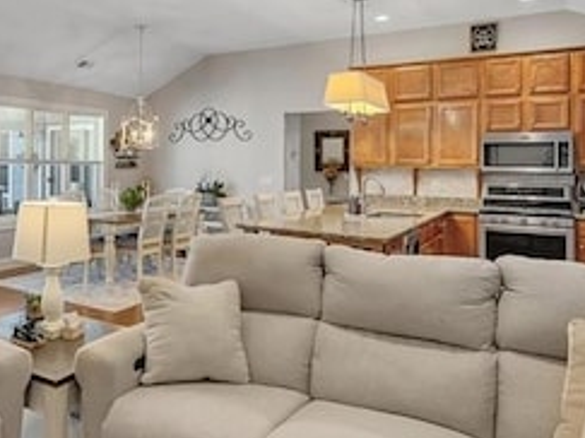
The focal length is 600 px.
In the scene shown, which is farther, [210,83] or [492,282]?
[210,83]

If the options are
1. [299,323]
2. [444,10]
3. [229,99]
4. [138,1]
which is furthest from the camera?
[229,99]

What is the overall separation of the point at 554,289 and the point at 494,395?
0.42 m

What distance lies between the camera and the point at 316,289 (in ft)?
8.89

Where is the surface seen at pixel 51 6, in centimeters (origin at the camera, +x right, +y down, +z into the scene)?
(-237, -211, 535)

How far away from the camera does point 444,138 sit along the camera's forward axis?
23.6ft

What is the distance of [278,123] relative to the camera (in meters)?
8.00

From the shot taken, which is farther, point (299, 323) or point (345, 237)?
point (345, 237)

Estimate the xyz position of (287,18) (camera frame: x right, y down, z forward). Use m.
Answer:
(-0.10, -2.20, 6.50)

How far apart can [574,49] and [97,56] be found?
17.0ft

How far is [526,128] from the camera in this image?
22.8ft

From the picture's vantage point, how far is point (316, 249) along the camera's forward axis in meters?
2.76

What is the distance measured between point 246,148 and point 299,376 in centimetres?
587

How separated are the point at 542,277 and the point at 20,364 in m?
1.94

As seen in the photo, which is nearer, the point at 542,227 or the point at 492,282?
the point at 492,282

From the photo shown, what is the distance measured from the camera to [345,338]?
2617 mm

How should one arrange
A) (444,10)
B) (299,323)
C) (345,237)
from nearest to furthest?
(299,323) → (345,237) → (444,10)

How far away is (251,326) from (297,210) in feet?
11.2

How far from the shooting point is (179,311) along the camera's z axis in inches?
99.8

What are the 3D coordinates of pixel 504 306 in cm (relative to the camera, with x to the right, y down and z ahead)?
(70, 29, 249)

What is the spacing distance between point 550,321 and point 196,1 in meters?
4.40

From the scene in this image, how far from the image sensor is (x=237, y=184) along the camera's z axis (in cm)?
831

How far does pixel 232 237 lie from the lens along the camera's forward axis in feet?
9.40
